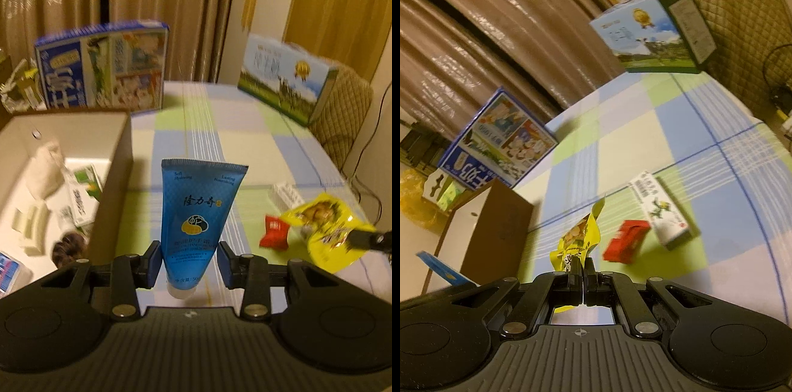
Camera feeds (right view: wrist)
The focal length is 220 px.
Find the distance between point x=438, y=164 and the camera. approximately 52 cm
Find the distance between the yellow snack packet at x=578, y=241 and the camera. approximately 14 cm
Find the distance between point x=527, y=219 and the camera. approximately 49 cm
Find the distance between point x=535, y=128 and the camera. approximately 57 cm
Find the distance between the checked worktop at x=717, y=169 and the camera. approximately 29 cm
